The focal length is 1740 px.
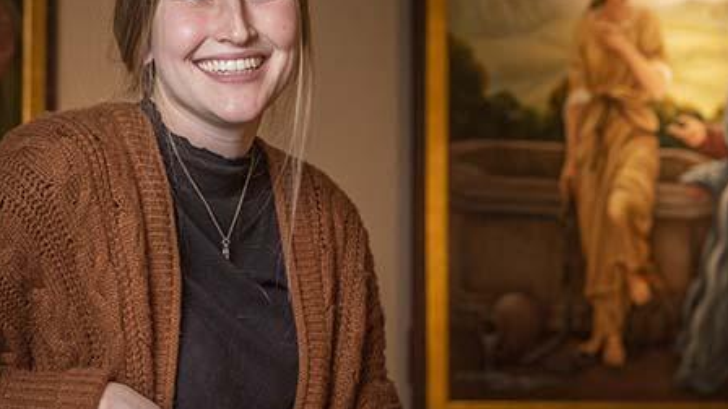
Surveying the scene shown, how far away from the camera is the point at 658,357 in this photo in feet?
18.0

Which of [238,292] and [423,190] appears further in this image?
[423,190]

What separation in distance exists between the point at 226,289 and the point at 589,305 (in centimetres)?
316

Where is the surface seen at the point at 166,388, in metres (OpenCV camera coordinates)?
(-0.25, 0.23, 2.20)

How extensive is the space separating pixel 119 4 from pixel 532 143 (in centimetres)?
305

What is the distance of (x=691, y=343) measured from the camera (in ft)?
18.2

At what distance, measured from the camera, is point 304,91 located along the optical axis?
248 centimetres

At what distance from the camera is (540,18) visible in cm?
537

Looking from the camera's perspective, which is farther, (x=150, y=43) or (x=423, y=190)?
(x=423, y=190)

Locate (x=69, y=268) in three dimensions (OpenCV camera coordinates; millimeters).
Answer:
(-371, 81, 2194)

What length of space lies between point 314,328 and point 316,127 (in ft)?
9.21

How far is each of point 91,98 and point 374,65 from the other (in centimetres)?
87

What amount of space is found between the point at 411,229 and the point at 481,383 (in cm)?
51

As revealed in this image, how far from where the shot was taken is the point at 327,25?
5211mm

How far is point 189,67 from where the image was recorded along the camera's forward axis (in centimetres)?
232

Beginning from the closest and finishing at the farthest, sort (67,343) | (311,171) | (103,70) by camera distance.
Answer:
(67,343) → (311,171) → (103,70)

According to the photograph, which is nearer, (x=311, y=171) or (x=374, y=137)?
(x=311, y=171)

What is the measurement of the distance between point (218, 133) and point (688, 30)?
3439 millimetres

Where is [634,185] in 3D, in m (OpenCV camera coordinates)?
(0.85, -0.06, 5.46)

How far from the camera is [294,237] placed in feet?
8.08

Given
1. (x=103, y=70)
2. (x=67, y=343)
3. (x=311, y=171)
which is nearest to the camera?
(x=67, y=343)

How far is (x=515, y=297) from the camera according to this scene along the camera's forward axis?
209 inches

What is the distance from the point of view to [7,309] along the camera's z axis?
2.15 meters
